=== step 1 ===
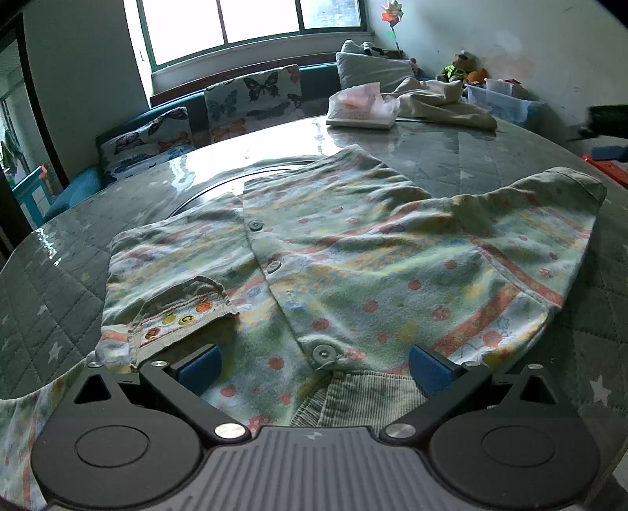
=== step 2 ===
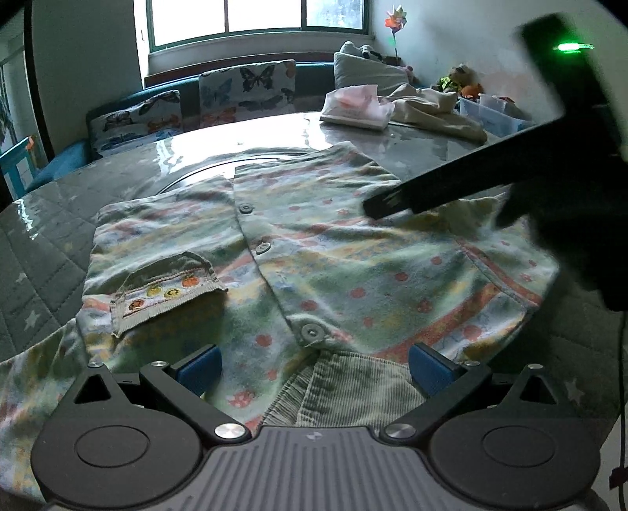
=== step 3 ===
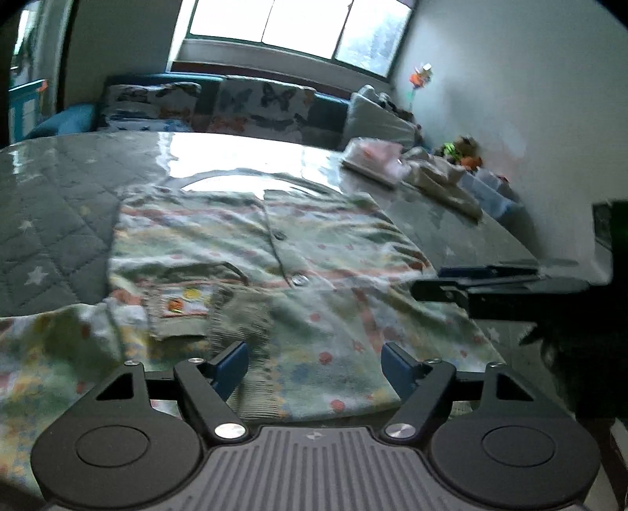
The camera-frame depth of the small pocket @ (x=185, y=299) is 188 millimeters.
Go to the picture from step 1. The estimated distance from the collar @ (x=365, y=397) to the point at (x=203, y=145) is 1830 millimeters.
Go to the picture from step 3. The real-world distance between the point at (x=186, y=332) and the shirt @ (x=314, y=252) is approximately 158 millimeters.
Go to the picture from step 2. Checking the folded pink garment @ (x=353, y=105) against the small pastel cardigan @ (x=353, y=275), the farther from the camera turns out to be the folded pink garment.
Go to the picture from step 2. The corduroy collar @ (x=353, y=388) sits 138 millimeters from the camera.
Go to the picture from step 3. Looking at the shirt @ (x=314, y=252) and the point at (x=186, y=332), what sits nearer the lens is the point at (x=186, y=332).
